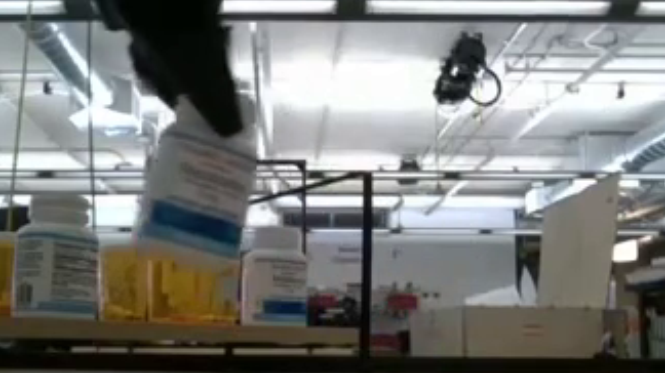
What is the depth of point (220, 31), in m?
0.30
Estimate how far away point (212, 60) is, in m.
0.30
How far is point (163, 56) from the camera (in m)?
0.30
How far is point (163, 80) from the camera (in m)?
0.36
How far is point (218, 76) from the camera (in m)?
0.31
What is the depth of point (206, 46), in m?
0.30
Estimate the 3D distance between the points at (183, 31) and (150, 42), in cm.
1.7
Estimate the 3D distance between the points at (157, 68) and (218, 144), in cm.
5.5
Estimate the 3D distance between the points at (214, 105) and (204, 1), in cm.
4.6
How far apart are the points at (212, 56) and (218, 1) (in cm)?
2.4
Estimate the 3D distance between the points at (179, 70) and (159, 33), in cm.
1.8
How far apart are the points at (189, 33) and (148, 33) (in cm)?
1.9
